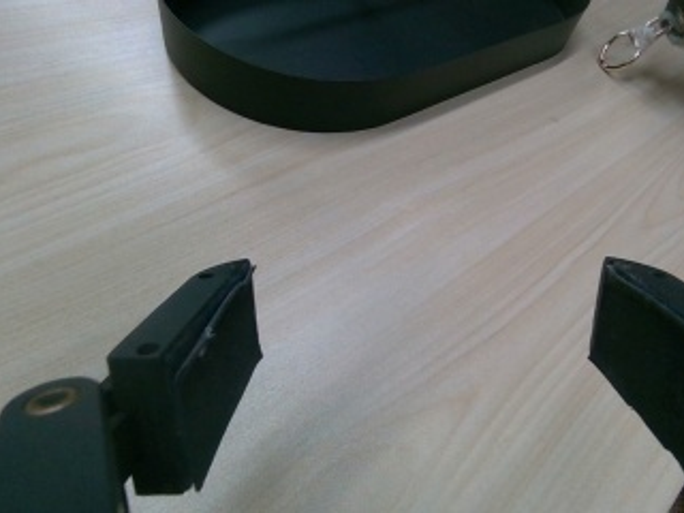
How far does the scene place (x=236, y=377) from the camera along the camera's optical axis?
88 mm

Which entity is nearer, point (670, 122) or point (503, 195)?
point (503, 195)

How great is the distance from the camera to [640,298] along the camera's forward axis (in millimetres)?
78

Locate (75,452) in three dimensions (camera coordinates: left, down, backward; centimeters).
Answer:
(3.1, 2.3, -5.6)

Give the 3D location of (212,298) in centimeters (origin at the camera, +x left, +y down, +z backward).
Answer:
(2.2, 0.7, -8.2)

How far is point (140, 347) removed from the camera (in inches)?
2.69

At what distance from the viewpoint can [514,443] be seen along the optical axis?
0.505ft

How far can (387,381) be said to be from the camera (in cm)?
16.1

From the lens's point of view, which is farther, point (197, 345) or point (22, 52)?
point (22, 52)

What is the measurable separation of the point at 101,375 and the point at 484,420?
0.412ft

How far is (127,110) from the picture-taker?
214 millimetres

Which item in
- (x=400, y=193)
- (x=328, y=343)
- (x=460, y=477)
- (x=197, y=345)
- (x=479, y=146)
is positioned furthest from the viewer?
(x=479, y=146)

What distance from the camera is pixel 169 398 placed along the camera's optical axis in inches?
2.61

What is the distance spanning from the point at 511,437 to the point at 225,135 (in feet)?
0.564

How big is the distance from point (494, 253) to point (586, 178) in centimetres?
8.4

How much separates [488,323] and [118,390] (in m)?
0.143

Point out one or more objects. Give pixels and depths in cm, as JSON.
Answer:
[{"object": "tray", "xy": [355, 97], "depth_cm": 21.1}]

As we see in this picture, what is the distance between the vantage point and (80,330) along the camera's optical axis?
0.157 meters
